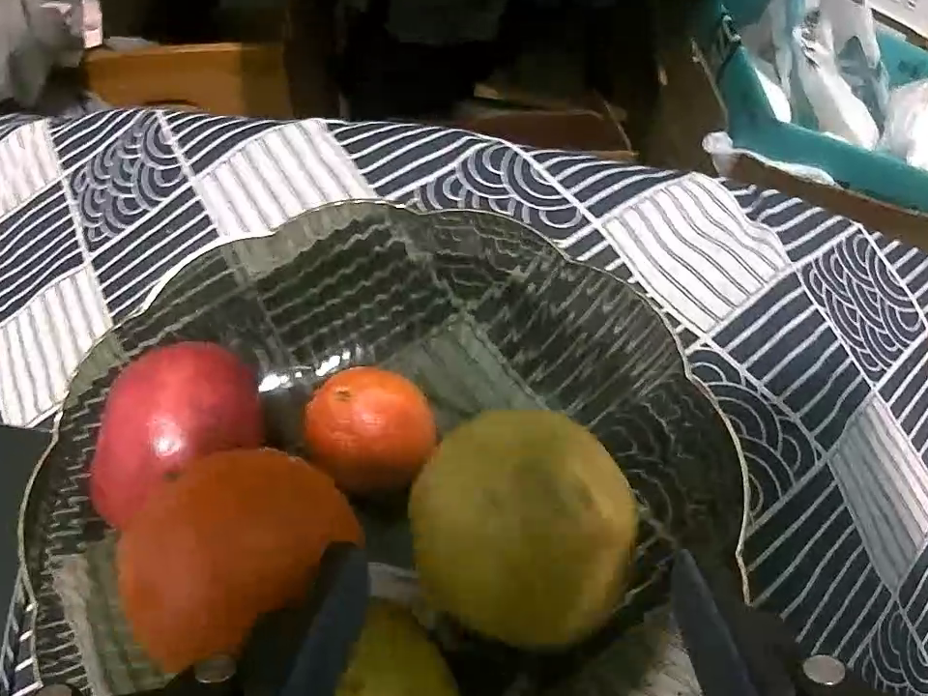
Is the yellow-green fruit at pixel x=522, y=514 too wide to fit in a gripper that opens to 3 cm? Answer: Yes
Answer right or left: where is the yellow-green fruit at pixel x=522, y=514 relative to the red apple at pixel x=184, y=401 in the photo? Answer: right
in the photo, does the red apple have to go down or up to get to the yellow-green fruit at pixel x=522, y=514? Answer: down
